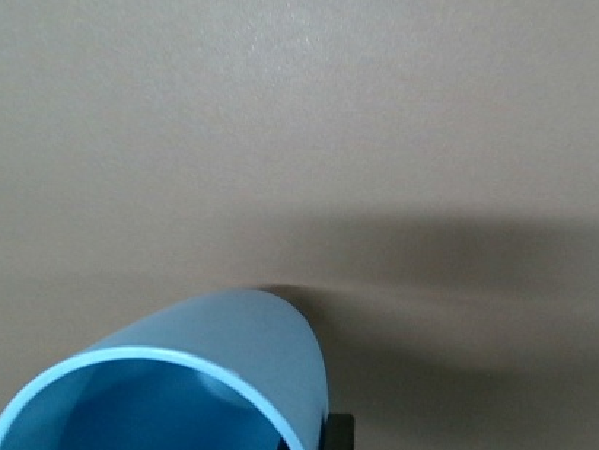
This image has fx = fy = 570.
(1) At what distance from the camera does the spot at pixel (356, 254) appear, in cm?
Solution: 23.9
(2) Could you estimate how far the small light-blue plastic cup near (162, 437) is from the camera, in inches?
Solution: 7.5
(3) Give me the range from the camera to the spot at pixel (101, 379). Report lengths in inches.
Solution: 6.7
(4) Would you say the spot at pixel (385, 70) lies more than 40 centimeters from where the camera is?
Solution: No.
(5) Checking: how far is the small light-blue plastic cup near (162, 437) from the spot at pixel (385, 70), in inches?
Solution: 6.2
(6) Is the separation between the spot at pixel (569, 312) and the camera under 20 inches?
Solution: Yes.
